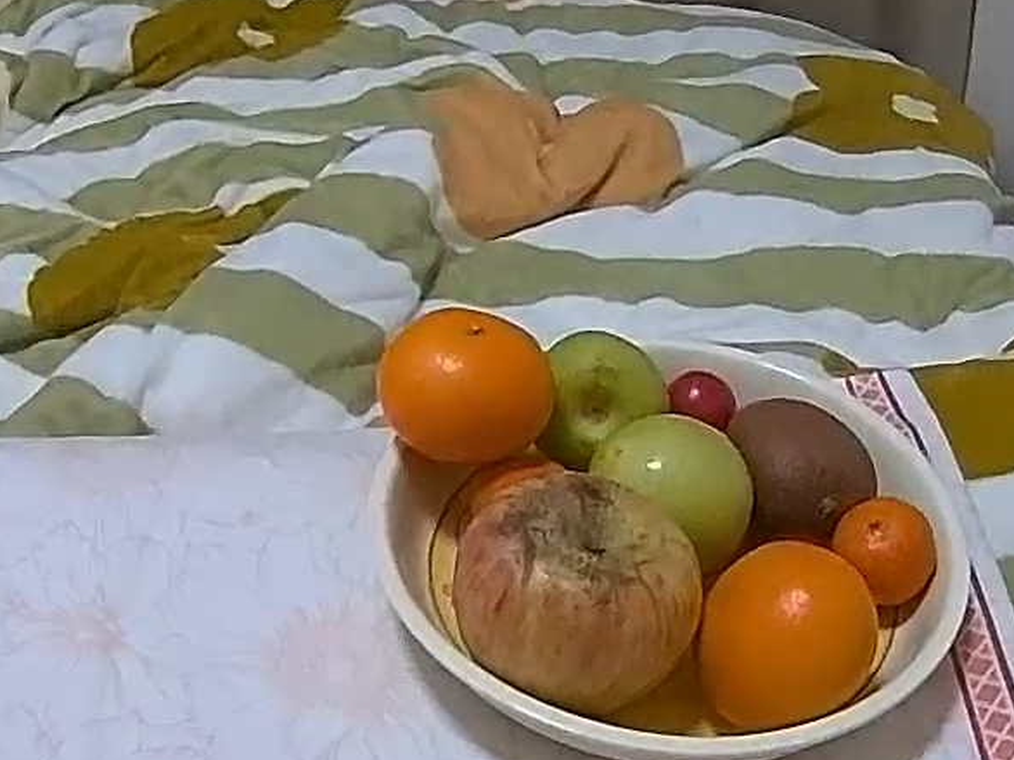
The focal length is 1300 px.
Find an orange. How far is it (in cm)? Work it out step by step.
Location: (793, 632)
Opposite edges: (789, 541), (789, 724)
Span in the image = 724 - 541 = 183 px
Physical span ≈ 5.4 cm
Distance = focal length · physical span / span in the image = 1300 · 5.4 / 183 = 38.4 cm
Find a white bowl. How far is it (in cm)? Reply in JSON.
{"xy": [409, 501], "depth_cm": 44.1}
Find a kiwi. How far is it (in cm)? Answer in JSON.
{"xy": [812, 470], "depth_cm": 43.1}
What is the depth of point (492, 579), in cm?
35.9
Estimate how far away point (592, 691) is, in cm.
36.1
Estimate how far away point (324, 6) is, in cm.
128.6
